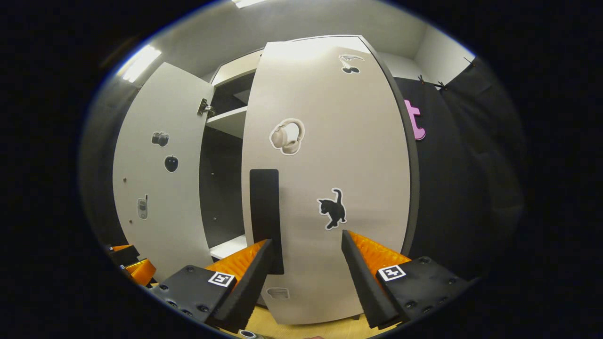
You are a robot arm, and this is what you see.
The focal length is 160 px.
the depth at point (x=375, y=172)?
20.9 centimetres

I need to know if point (x=326, y=194) is closer than 10 centimetres to the camera.
no

Depth difference? point (x=338, y=108) vs. point (x=378, y=251).
12.9 centimetres

Give the depth of point (x=369, y=131) relative to the camera.
21.4 centimetres

Give me the range from the camera to point (x=235, y=133).
48.1 centimetres

Please determine how far apart point (x=375, y=172) and point (x=326, y=194) are.
8.5 centimetres

Give the depth of point (x=221, y=133) relative to the camera.
43.4 centimetres

How far off is point (x=235, y=133) from point (x=378, y=251)?
54.1 centimetres

